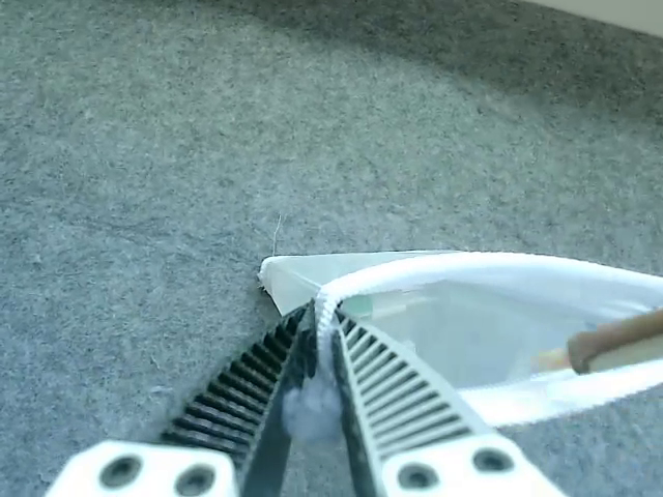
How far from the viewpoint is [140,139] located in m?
0.37

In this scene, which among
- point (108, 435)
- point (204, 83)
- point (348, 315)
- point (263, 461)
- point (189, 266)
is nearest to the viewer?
point (263, 461)

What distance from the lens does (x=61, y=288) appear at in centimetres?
31.9

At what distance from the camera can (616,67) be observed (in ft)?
1.55

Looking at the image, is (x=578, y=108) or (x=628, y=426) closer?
(x=628, y=426)

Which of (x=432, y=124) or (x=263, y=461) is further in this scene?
(x=432, y=124)

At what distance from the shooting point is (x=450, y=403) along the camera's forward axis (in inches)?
3.44

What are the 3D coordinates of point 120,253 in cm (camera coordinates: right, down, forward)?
(-15.1, 0.1, 33.4)

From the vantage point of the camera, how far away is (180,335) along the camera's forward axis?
0.32 metres

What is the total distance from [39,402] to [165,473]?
0.909ft

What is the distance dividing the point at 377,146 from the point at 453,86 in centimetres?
10.4

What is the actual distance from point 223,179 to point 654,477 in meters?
0.38

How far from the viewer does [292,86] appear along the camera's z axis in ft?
1.34

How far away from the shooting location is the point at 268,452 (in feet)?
0.29

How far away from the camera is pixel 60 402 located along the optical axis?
0.29 metres

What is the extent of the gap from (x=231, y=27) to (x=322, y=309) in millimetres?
385

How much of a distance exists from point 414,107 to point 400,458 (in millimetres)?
386

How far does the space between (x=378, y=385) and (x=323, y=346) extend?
0.088 ft

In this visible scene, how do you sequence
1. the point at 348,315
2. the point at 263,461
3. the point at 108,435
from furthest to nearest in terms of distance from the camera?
the point at 108,435 → the point at 348,315 → the point at 263,461

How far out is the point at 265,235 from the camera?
353 millimetres

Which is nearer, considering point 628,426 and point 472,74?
point 628,426

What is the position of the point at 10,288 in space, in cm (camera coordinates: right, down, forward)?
(-21.6, 2.5, 31.5)

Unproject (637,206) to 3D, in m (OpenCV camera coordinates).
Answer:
(0.266, -0.039, 0.410)
